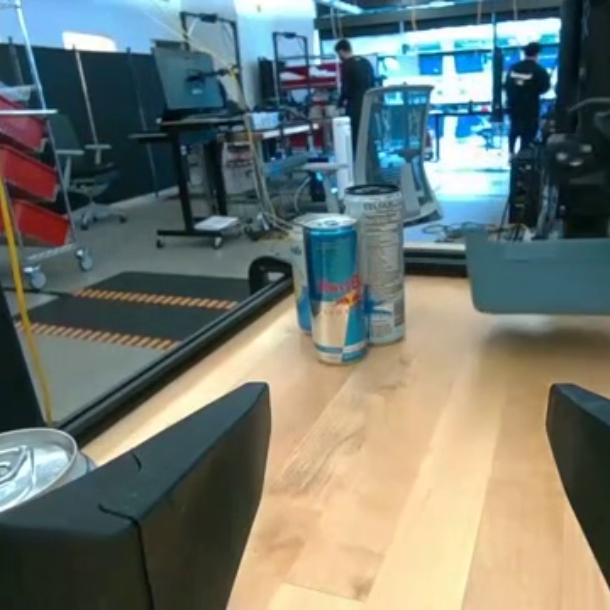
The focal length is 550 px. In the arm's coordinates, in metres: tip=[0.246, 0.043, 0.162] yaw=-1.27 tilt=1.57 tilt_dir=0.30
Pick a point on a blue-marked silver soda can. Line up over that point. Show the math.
Blue-marked silver soda can: at (5, 468)
Where the gripper would land: below the picture
Error right in the picture ≈ -0.149 m
Error up in the picture ≈ 0.070 m
Picture right, in the arm's axes = (cos(yaw), sin(yaw)) = (cos(-1.27), sin(-1.27)) = (0.296, -0.955)
Picture up, in the arm's axes = (-sin(yaw), cos(yaw)) = (0.955, 0.296)
Move = error right × picture right + error up × picture up = -0.149 × (0.296, -0.955) + 0.070 × (0.955, 0.296) = (0.023, 0.163) m
Target = tip + move = (0.246, 0.043) + (0.023, 0.163) = (0.269, 0.206) m
Distance to move = √(0.023² + 0.163²) = 0.165 m
Lined up to begin with (within 0.02 m)? 0.165 ≥ 0.02, so no
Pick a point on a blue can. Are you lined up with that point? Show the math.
Blue can: at (329, 231)
Where the gripper would land: below the picture
Error right in the picture ≈ -0.056 m
Error up in the picture ≈ 0.423 m
Picture right, in the arm's axes = (cos(yaw), sin(yaw)) = (cos(-1.27), sin(-1.27)) = (0.296, -0.955)
Picture up, in the arm's axes = (-sin(yaw), cos(yaw)) = (0.955, 0.296)
Move = error right × picture right + error up × picture up = -0.056 × (0.296, -0.955) + 0.423 × (0.955, 0.296) = (0.387, 0.179) m
Target = tip + move = (0.246, 0.043) + (0.387, 0.179) = (0.633, 0.222) m
Distance to move = √(0.387² + 0.179²) = 0.426 m
Lined up (within 0.02 m)? 0.426 ≥ 0.02, so no
